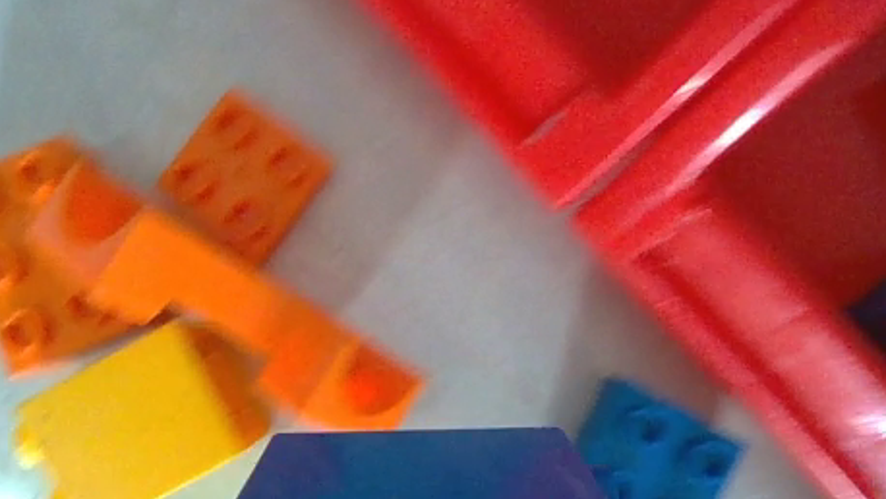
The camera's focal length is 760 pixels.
- If image x increased to the left instead, would the x of the blue block at column 662, row 463 minus the x of the yellow brick at column 155, row 414 be positive or negative?
- negative
- If the camera image were flipped horizontally, on which side of the yellow brick at column 155, row 414 would the blue block at column 662, row 463 appear, right or left?
- left
